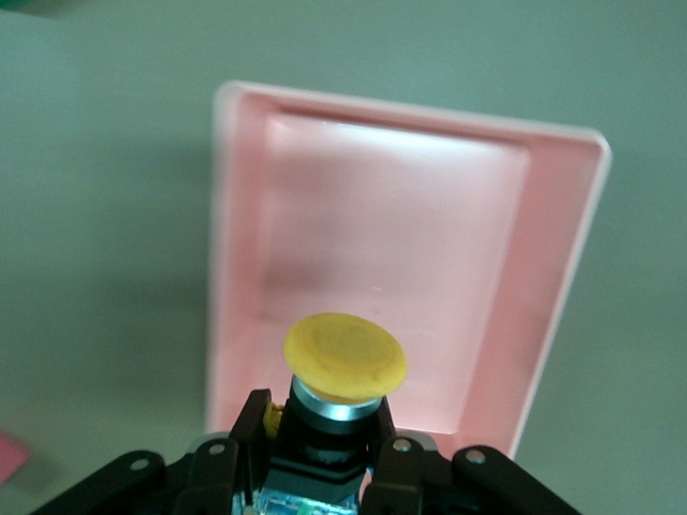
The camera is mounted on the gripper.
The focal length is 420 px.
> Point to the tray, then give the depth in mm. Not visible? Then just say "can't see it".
(557, 279), 305 millimetres
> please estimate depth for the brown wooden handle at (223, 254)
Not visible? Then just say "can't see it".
can't see it
